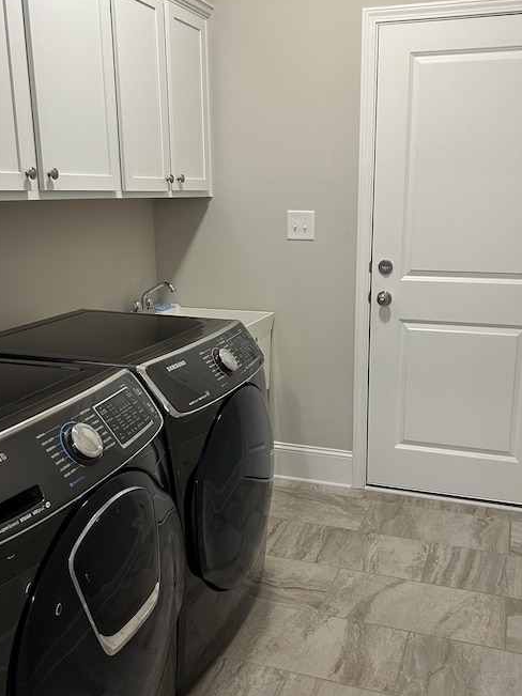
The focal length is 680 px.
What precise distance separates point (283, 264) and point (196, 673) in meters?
1.75

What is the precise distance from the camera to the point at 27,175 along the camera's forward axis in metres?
1.94

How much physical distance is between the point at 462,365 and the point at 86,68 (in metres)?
1.83

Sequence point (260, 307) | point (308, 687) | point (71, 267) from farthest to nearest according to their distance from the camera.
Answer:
1. point (260, 307)
2. point (71, 267)
3. point (308, 687)

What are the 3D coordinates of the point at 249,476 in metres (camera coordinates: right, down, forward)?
(-0.03, 0.38, 2.00)

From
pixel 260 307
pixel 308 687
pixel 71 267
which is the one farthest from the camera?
pixel 260 307

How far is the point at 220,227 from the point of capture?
313 cm

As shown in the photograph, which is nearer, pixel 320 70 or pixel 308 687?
pixel 308 687

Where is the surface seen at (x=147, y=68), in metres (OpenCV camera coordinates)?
(-0.41, -1.01, 2.51)

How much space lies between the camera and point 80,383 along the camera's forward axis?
1489 millimetres

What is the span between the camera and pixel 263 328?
300 centimetres

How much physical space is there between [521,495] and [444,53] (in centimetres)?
185

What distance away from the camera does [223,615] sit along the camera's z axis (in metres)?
1.98

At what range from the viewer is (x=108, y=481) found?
1331 mm

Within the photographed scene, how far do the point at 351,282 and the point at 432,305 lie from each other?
1.20 feet

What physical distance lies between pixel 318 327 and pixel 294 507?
804 mm

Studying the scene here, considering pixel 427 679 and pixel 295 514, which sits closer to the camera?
pixel 427 679

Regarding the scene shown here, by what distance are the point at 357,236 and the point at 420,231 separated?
0.27 meters

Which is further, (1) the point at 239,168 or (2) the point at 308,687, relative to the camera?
(1) the point at 239,168

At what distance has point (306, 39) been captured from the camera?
9.25 feet

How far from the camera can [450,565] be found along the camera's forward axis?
2.48 meters

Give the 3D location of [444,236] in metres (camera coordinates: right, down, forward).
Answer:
(0.75, -0.46, 2.77)

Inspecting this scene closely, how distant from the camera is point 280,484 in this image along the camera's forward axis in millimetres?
3219
